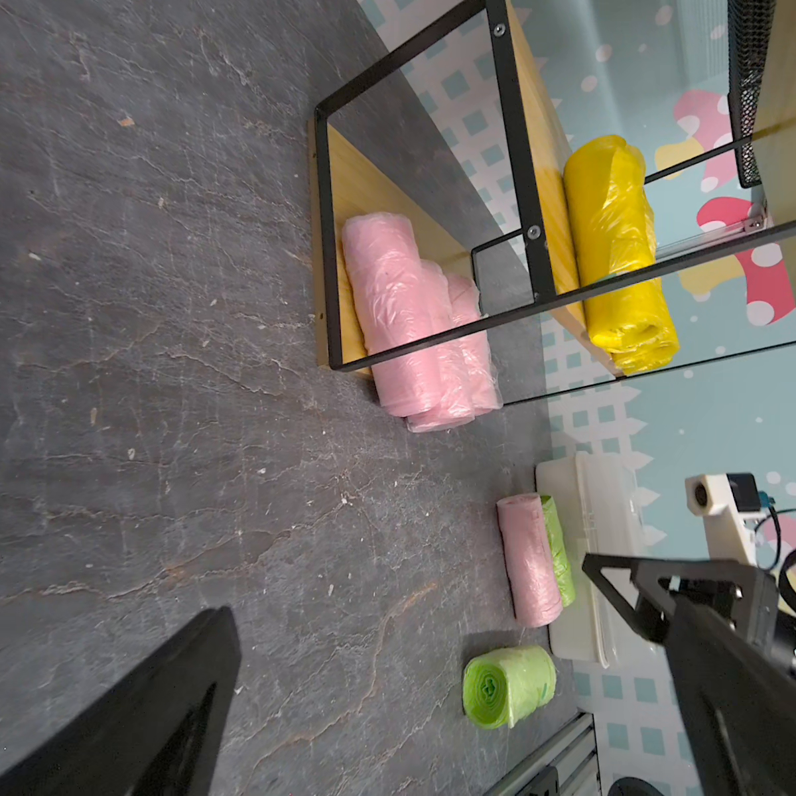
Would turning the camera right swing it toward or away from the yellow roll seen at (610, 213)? Toward.
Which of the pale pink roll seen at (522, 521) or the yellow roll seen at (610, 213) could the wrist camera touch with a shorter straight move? The yellow roll.
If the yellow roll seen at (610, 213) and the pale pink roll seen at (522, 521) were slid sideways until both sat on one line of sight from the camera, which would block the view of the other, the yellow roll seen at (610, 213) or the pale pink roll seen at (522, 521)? The yellow roll.
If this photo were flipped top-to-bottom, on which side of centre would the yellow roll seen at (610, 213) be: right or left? Right.
